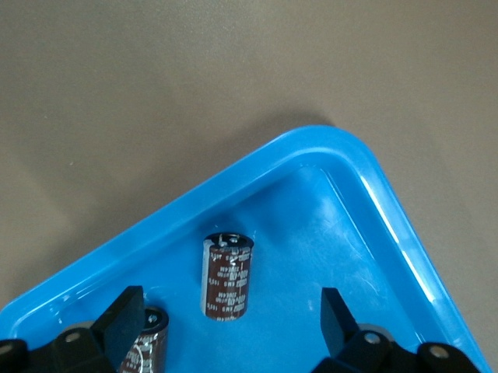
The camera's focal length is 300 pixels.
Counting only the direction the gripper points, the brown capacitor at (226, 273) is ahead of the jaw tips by 0.7 cm.
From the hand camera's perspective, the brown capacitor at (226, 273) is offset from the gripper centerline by 1.4 cm up.
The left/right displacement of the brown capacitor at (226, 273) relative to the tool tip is 0.4 cm left.
